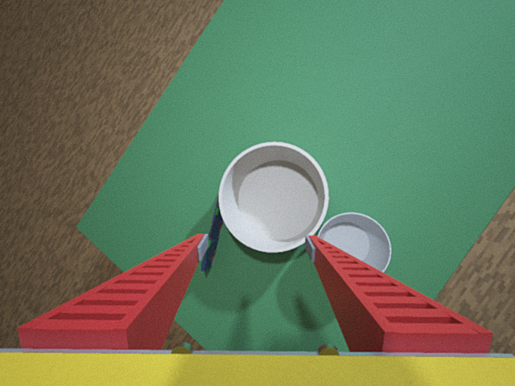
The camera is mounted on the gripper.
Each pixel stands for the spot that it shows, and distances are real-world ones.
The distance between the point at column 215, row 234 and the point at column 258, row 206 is 9.3 cm.
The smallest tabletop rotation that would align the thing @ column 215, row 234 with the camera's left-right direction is 76°.
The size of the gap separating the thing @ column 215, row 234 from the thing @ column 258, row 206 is 0.9 cm.
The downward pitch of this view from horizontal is 76°.
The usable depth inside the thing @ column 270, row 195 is 7.0 cm.
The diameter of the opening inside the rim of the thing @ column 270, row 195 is 15.7 cm.
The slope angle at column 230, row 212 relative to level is 87°.
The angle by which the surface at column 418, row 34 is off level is 0°.
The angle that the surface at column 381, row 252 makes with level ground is 79°.
